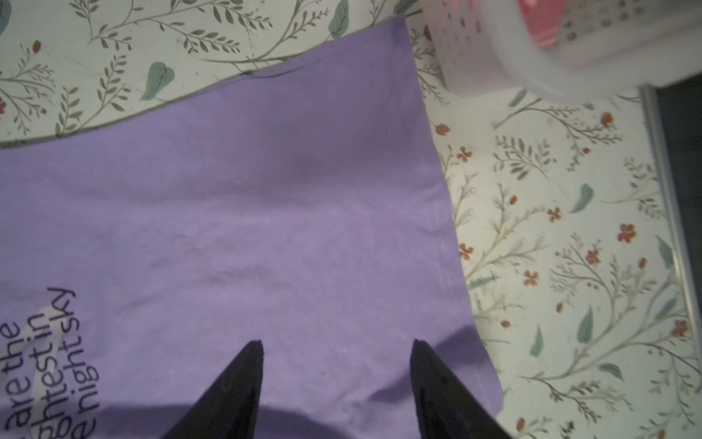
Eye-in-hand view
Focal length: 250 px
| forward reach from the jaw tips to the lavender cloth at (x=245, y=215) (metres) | 0.11 |
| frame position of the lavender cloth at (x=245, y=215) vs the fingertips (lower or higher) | higher |
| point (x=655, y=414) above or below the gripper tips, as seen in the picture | below |
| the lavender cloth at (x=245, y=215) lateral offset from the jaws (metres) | 0.07 to the left |
